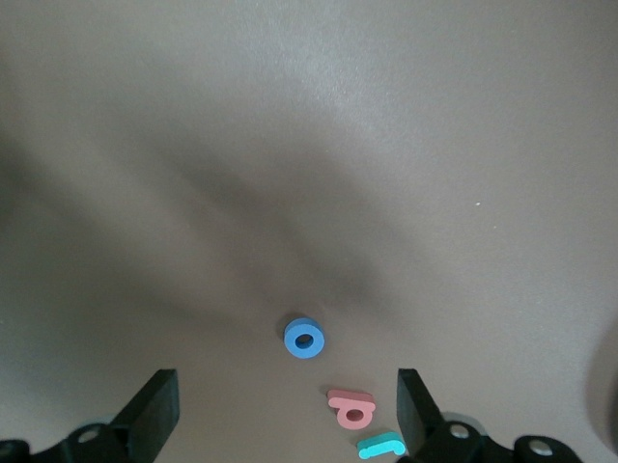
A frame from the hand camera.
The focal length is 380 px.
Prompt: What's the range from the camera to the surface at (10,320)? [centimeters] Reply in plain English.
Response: The camera is 22.9cm from the surface at (10,320).

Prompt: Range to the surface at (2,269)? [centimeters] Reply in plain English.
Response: Close to 21.9cm.

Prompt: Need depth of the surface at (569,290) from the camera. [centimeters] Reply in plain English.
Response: The camera is 23.6cm from the surface at (569,290).

